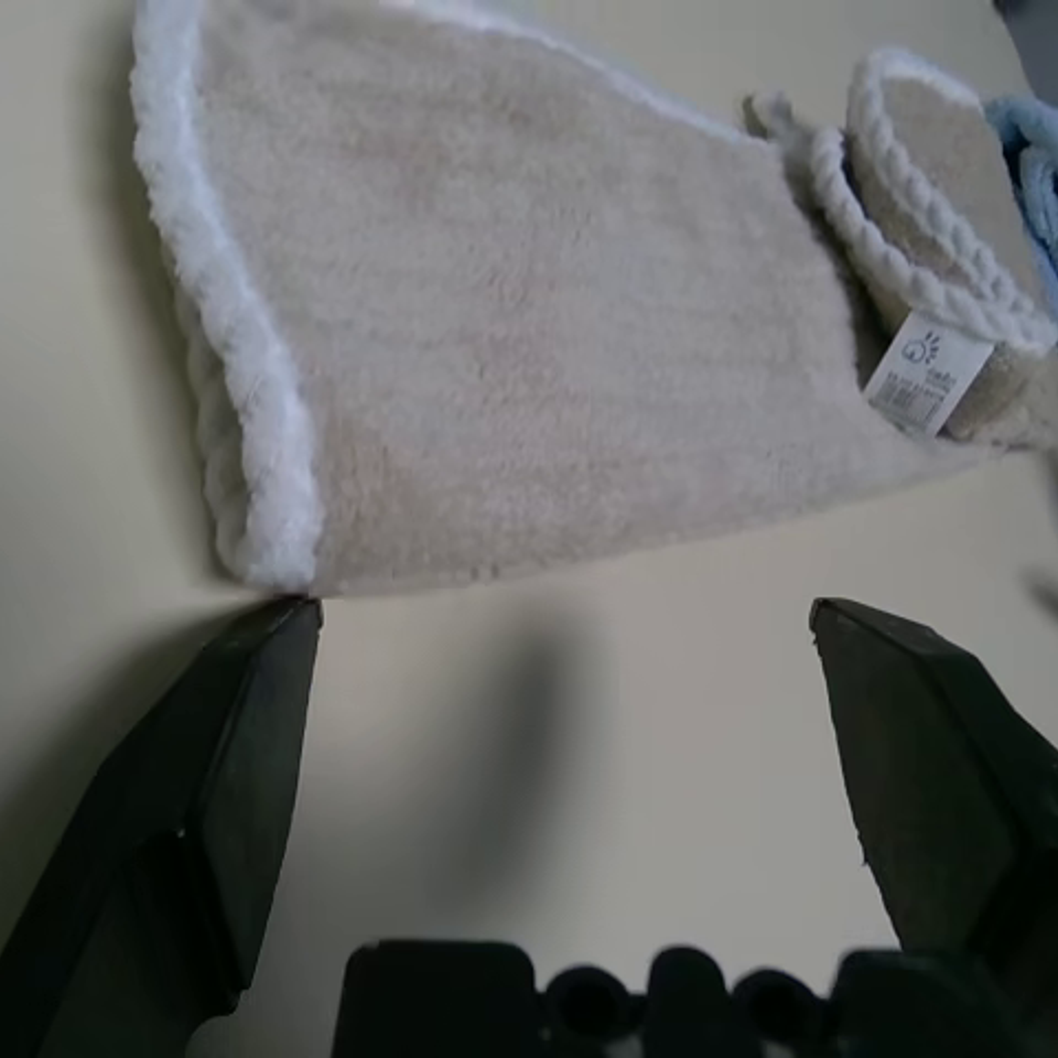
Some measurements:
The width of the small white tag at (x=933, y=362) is 2.6 cm.
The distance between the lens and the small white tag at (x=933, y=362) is 27.0 cm.
